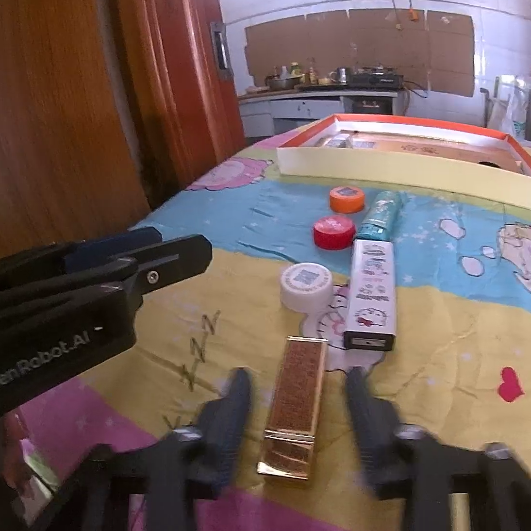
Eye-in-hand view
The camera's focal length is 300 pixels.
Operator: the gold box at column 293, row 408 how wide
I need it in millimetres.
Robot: About 18 millimetres
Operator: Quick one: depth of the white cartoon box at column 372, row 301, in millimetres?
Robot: About 147 millimetres
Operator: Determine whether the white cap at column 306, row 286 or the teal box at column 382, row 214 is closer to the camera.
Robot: The white cap
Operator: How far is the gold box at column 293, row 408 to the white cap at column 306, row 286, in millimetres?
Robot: About 71 millimetres
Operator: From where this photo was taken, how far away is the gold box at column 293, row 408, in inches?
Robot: About 4 inches
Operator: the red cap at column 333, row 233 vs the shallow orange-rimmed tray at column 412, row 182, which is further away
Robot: The shallow orange-rimmed tray
